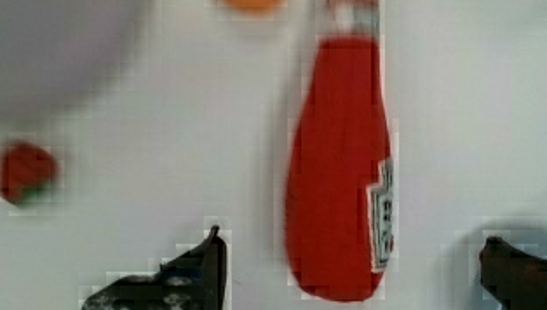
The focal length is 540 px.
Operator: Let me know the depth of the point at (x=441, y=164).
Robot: about 13.5 in
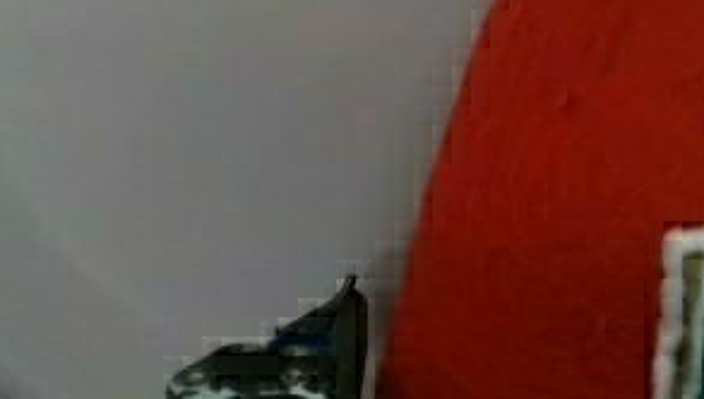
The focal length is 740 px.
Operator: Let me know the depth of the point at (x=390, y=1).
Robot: about 6.2 in
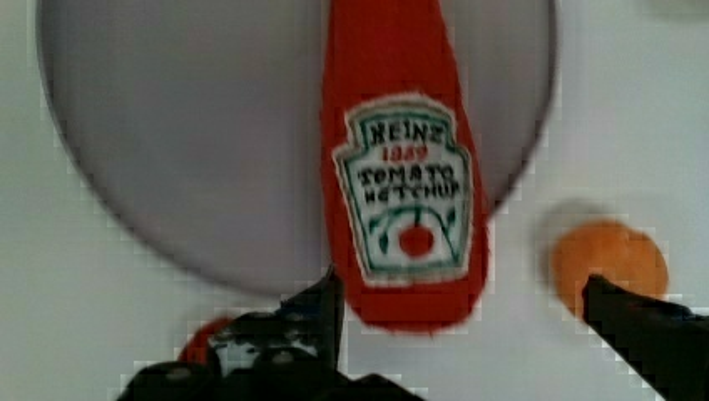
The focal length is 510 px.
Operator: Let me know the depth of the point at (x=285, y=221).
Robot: about 9.9 in
